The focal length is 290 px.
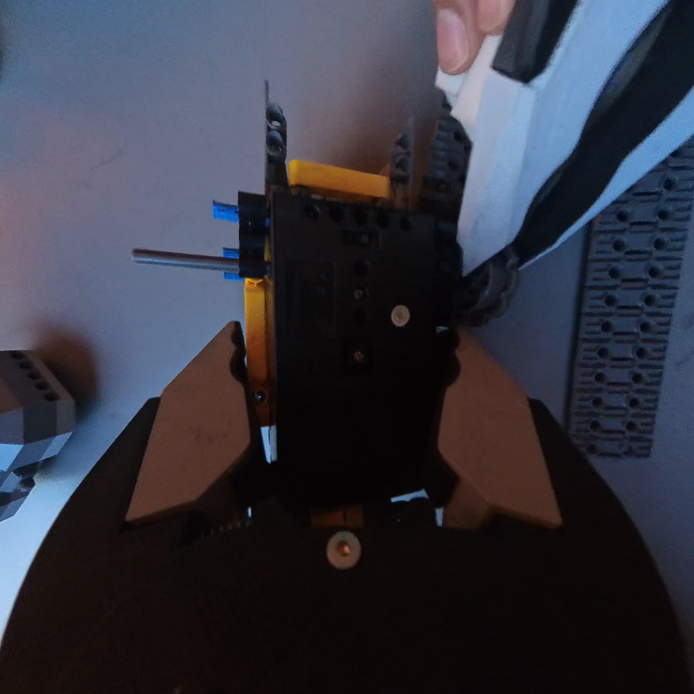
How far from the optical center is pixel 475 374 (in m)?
0.10

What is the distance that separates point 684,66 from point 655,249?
8.1 cm

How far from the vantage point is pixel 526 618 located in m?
0.04

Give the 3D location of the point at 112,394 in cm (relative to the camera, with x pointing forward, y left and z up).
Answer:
(17.6, 14.2, -2.9)

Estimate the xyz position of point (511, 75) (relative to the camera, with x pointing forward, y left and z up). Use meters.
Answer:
(0.066, -0.037, 0.062)

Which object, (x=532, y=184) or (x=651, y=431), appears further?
(x=651, y=431)

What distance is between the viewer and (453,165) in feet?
0.42

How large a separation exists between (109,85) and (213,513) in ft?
0.68

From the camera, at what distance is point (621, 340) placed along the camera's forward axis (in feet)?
0.45

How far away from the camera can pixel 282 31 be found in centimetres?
13.4

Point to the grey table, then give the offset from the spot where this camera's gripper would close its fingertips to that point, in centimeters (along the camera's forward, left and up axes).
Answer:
[131, 112], offset (-0.5, 10.9, 10.3)

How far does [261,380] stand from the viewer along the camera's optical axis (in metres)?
0.10

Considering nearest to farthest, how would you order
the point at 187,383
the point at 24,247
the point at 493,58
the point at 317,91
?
the point at 493,58 → the point at 187,383 → the point at 317,91 → the point at 24,247

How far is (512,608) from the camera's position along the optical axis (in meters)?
0.04

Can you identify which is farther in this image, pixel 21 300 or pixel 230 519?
pixel 21 300

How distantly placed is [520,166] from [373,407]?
0.08 m

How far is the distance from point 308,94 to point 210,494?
16.9 centimetres

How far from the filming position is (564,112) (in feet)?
0.23
